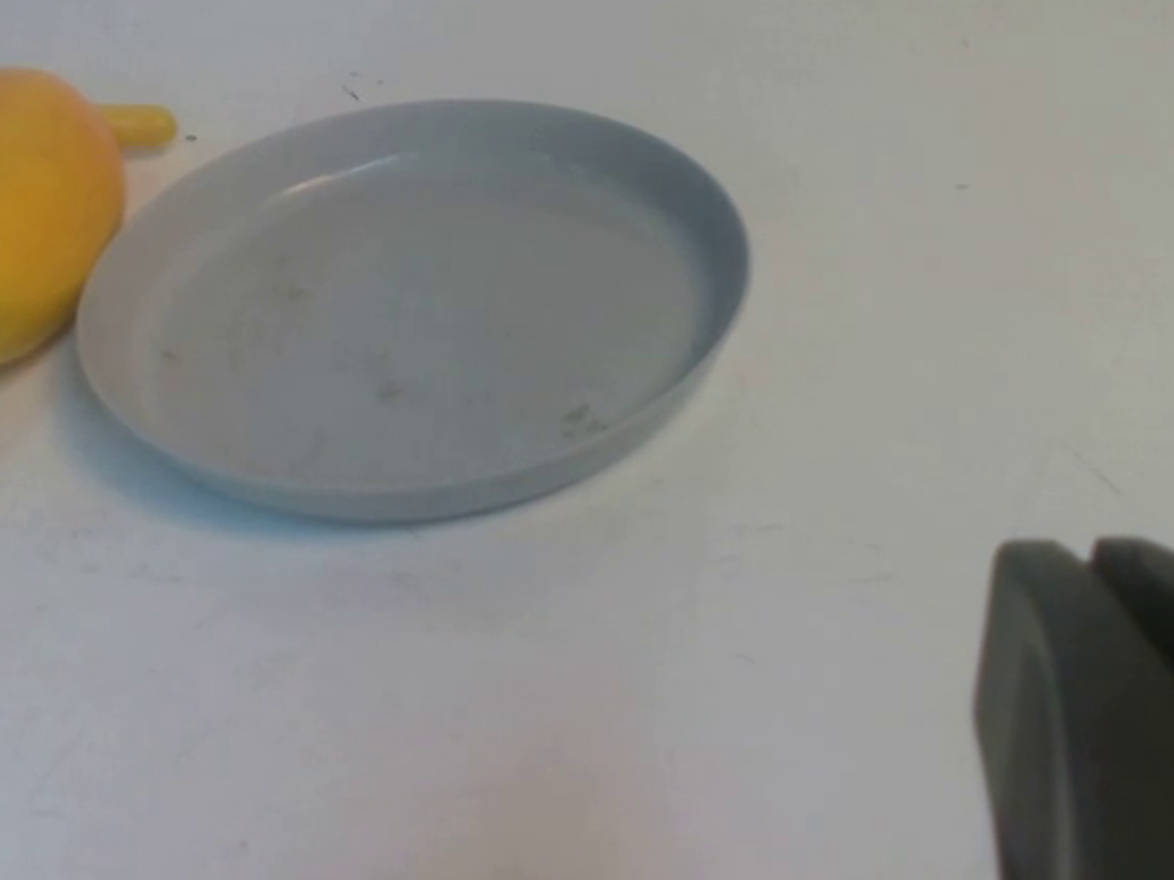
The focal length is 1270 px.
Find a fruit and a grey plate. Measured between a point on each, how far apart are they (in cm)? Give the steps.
Fruit: at (22, 153), depth ≈ 36.9 cm
Grey plate: at (422, 309), depth ≈ 36.5 cm
Offset in the image plane ≈ 12.4 cm
Depth offset = 36.9 - 36.5 = 0.4 cm
Distance = √(offset in the image plane² + depth offset²) = √(12.4² + 0.4²) = 12.4 cm
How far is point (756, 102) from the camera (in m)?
0.454
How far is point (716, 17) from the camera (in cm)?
50.3
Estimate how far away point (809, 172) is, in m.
0.419
